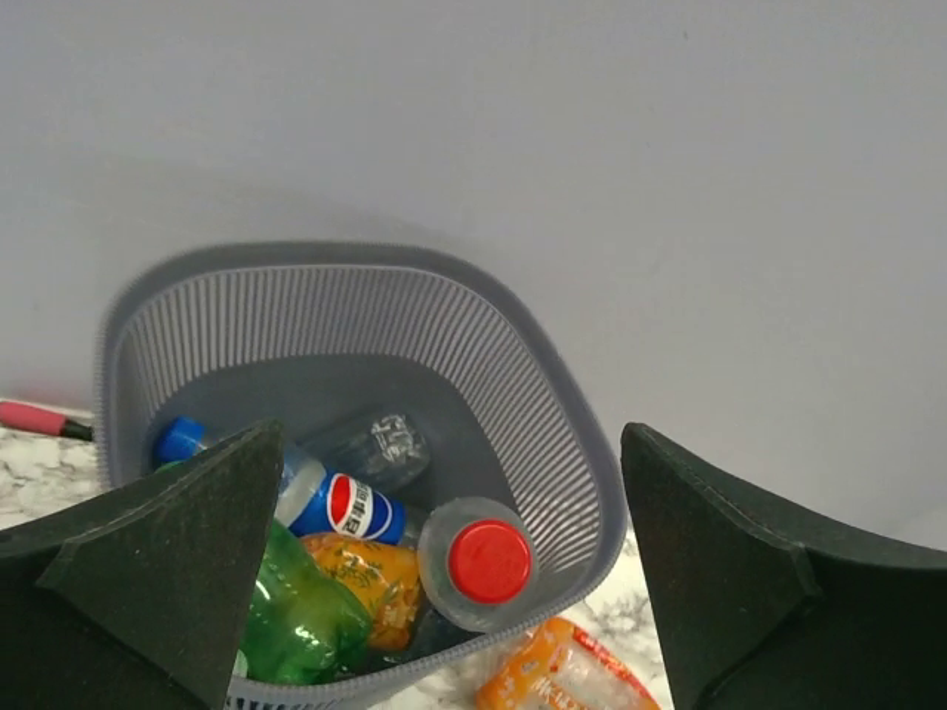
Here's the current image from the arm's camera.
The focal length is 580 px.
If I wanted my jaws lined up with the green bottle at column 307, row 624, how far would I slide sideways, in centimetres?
8.3 cm to the left
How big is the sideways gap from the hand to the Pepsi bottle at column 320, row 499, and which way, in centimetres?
10.0 cm to the left
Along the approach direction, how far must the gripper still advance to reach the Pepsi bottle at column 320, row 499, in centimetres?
10.0 cm
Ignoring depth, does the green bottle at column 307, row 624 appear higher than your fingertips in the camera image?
no
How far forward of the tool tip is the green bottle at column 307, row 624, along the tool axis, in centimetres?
0.7 cm
